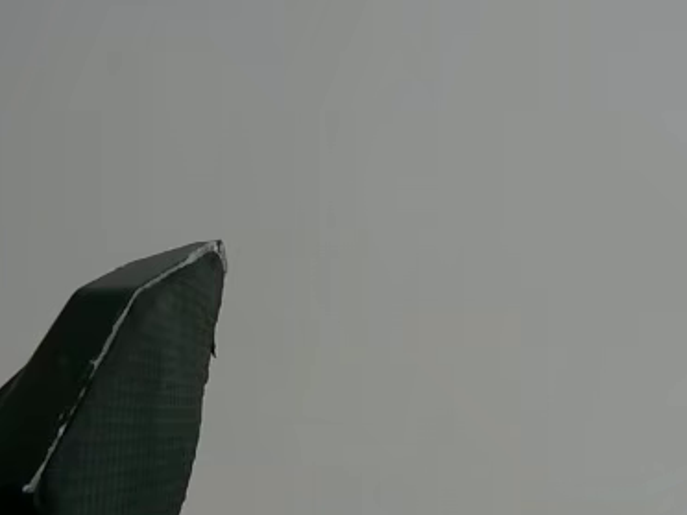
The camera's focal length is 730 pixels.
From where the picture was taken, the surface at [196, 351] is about 9.5 cm away.
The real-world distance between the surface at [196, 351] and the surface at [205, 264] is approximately 1.1 cm.
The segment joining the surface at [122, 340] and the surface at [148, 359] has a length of 0.7 cm.
